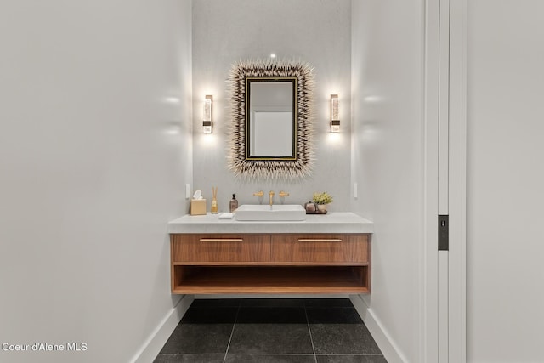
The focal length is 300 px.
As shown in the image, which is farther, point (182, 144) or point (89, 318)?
point (182, 144)

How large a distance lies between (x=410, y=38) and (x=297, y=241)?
1.39 m

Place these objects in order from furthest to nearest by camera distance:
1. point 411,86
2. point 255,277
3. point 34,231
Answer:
point 255,277 > point 411,86 > point 34,231

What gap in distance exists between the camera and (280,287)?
2137 mm

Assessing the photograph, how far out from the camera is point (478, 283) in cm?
131

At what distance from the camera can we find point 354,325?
218 cm

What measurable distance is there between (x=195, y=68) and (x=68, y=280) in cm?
210

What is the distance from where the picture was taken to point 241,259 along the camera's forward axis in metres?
2.10

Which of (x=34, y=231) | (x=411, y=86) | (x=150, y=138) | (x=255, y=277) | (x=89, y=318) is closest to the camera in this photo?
(x=34, y=231)

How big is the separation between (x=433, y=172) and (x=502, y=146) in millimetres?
287

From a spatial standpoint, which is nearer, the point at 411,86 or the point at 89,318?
the point at 89,318

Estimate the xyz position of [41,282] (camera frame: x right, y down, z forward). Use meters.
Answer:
(-0.75, 0.33, 0.96)

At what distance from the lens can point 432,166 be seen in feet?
4.34

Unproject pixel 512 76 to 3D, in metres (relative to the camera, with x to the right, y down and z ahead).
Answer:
(1.00, -0.44, 1.24)

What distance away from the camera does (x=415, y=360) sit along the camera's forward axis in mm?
1399

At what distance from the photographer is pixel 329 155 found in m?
2.69

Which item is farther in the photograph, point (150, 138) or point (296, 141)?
point (296, 141)

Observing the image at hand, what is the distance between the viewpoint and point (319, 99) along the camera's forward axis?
8.82 feet

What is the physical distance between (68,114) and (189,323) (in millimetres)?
1734

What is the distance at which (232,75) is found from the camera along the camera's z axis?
2.67 m

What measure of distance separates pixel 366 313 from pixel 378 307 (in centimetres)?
25

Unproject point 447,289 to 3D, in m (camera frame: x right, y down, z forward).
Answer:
(0.78, 0.48, 1.31)

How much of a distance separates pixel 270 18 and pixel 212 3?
1.76 ft
